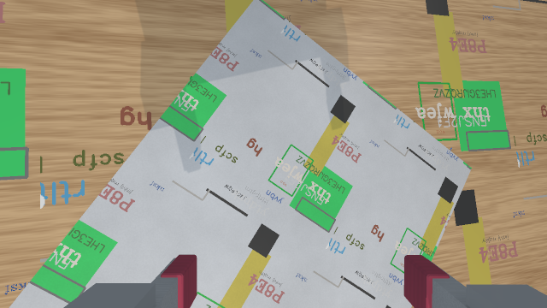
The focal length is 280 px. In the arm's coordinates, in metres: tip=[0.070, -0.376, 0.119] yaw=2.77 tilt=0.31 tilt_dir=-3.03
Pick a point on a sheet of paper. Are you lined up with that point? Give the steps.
Sheet of paper: pixel (267, 186)
Going straight down, the gripper lands at: (265, 245)
Gap right in the image ≈ 0.000 m
Gap up in the image ≈ 0.035 m
Image right, in the arm's axes = (cos(yaw), sin(yaw)) = (cos(2.77), sin(2.77)) = (-0.932, 0.363)
Image up, in the arm's axes = (-sin(yaw), cos(yaw)) = (-0.363, -0.932)
Move = gap right * image right + gap up * image up = 0.000 * (-0.932, 0.363) + 0.035 * (-0.363, -0.932) = (-0.013, -0.033) m
Goal = tip + move = (0.070, -0.376) + (-0.013, -0.033) = (0.057, -0.409) m
Distance to move = sqrt((-0.013)^2 + (-0.033)^2) = 0.035 m
Lined up (within 0.02 m)? 0.035 >= 0.02, so no
